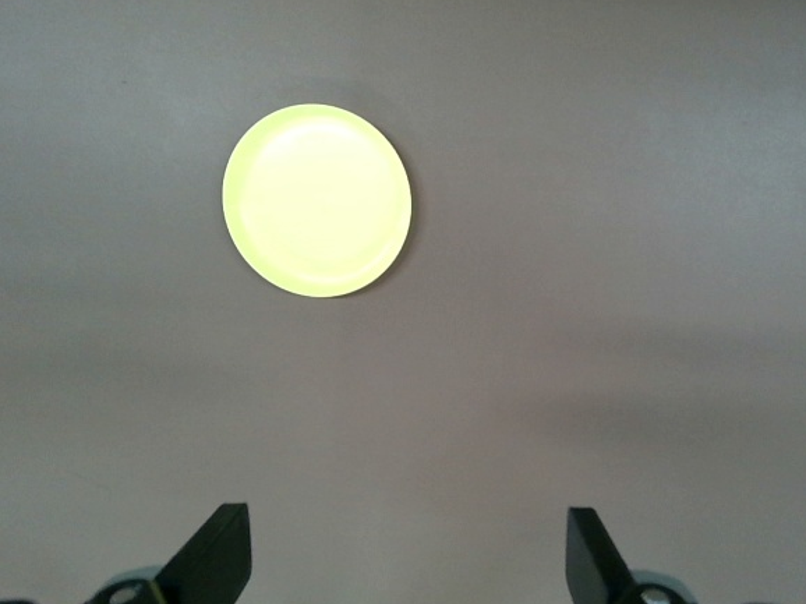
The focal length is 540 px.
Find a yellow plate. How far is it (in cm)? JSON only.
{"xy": [317, 197], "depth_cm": 53.9}
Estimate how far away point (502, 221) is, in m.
0.546
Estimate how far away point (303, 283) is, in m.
0.553
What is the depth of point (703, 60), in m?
0.511
